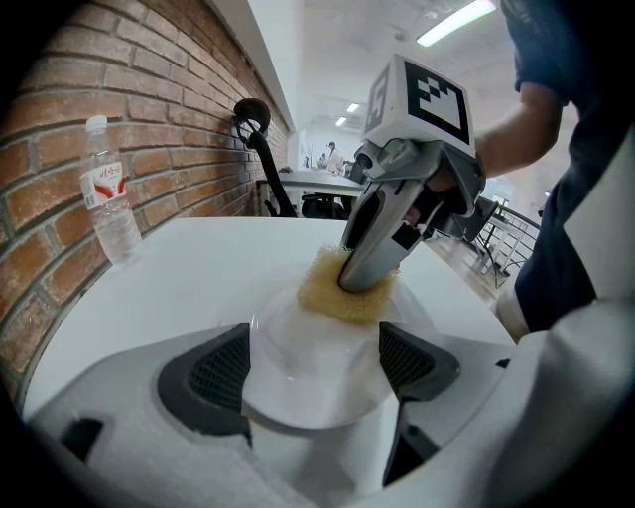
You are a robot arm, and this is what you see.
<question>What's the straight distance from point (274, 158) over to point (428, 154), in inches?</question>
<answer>66.1 inches</answer>
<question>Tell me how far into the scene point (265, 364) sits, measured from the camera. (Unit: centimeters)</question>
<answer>8.9 centimeters</answer>
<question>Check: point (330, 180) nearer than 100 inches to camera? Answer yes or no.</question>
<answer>yes</answer>
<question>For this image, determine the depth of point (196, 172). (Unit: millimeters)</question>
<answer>360 millimeters</answer>
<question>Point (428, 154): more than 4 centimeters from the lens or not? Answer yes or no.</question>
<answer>yes</answer>
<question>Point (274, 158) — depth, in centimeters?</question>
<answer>138.7 centimeters</answer>
